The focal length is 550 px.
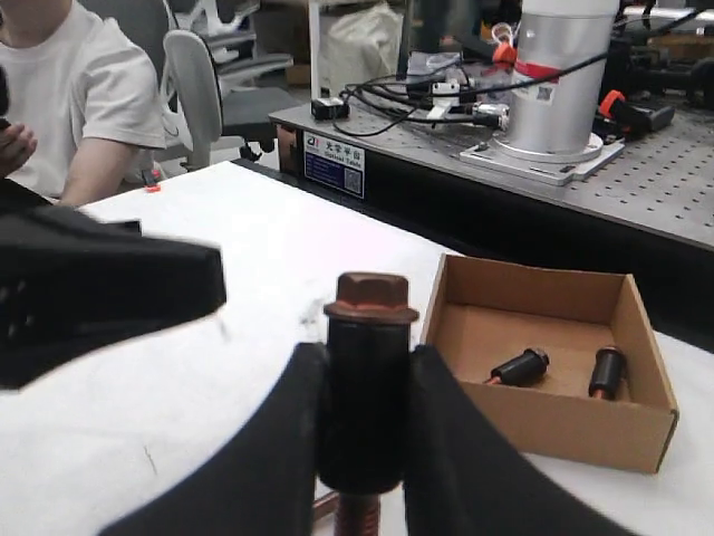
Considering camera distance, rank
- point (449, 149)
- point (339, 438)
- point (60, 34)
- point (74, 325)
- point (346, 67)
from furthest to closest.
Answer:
point (346, 67)
point (60, 34)
point (449, 149)
point (74, 325)
point (339, 438)

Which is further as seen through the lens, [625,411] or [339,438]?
[625,411]

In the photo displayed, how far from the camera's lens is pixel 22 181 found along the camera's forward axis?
89.7 cm

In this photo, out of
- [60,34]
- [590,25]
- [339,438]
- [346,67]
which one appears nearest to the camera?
[339,438]

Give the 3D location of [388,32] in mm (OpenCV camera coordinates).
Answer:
(141, -1187, 3085)

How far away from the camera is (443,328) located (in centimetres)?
44.7

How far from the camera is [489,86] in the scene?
2.298 ft

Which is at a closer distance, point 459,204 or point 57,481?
point 57,481

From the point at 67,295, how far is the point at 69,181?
2.545 feet

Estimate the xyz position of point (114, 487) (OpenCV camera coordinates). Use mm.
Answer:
(-145, 142, 318)

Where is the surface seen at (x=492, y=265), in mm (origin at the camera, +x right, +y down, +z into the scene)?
(109, 19, 459)

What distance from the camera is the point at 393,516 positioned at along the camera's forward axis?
11.82 inches

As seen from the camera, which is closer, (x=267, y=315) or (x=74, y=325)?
(x=74, y=325)

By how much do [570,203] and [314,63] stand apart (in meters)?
2.903

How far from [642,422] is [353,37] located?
289.3cm

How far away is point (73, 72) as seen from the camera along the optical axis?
85.5 cm

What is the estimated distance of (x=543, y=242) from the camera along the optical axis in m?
0.564

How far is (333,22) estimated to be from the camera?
10.065 feet

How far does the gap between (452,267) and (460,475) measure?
0.400 metres

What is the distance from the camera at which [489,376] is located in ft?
1.300

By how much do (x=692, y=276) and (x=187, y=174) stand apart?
0.606 meters

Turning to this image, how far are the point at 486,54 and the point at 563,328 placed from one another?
1.511ft

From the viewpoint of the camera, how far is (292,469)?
0.071m
